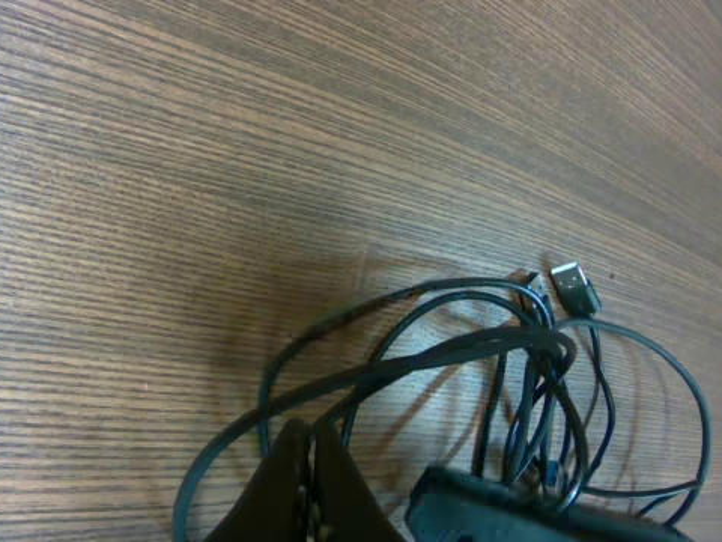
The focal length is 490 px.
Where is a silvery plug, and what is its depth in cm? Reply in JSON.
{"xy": [572, 286], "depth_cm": 23.3}
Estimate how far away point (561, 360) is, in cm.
23.2
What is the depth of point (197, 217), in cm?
14.6
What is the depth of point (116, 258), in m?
0.136
